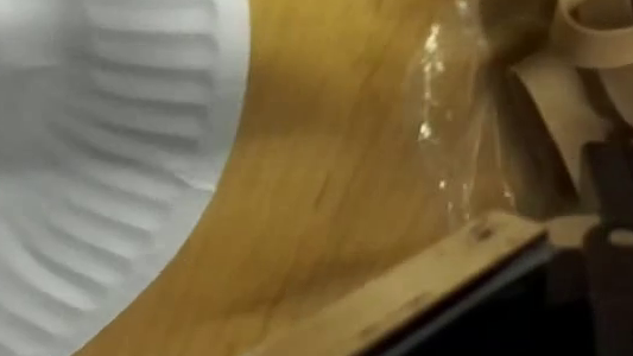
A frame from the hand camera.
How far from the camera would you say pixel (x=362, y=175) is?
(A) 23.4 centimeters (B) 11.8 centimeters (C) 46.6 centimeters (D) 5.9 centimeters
(A) 23.4 centimeters
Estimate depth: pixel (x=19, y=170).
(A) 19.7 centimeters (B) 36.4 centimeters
(A) 19.7 centimeters
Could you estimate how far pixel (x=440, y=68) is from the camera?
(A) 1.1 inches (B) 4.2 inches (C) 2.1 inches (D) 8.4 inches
(D) 8.4 inches
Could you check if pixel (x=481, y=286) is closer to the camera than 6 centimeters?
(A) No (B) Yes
(A) No
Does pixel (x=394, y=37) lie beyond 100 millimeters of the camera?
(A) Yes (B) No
(A) Yes
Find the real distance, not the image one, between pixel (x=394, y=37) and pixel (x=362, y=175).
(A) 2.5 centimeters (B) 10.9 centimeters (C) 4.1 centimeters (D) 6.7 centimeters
(C) 4.1 centimeters
